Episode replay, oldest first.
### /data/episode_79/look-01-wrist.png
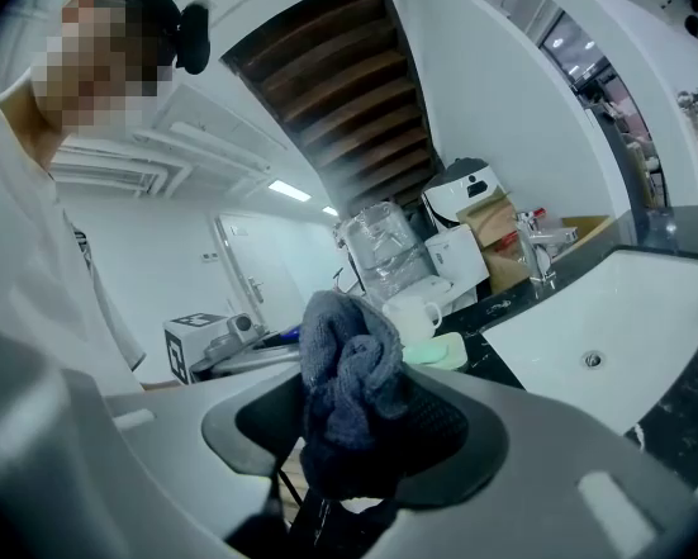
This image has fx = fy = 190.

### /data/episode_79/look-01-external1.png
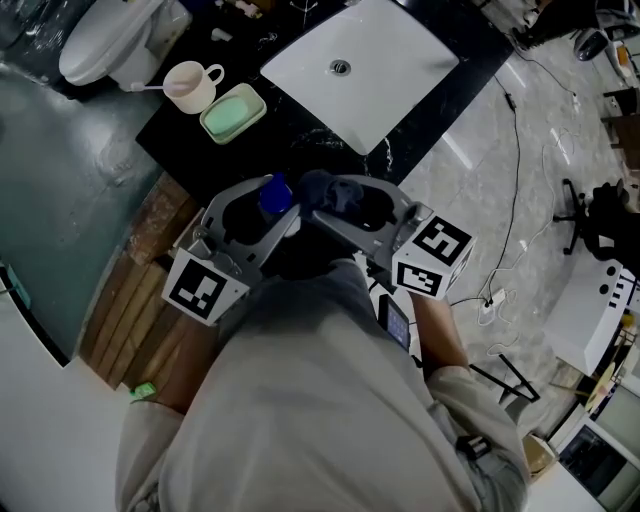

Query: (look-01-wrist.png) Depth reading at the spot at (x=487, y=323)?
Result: About 328 millimetres
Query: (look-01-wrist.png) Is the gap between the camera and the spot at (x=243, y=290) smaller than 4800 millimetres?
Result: Yep
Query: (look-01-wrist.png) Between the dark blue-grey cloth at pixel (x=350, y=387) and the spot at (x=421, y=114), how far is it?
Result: About 2146 millimetres
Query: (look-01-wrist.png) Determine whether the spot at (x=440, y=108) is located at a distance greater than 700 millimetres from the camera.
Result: Yep
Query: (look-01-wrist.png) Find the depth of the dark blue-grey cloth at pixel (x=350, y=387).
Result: About 76 millimetres
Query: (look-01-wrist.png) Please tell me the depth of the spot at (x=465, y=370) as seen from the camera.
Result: About 255 millimetres
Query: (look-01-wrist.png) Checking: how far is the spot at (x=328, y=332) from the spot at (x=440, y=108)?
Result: About 2084 millimetres
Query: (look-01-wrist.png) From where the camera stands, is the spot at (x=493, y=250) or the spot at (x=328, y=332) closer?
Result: The spot at (x=328, y=332)
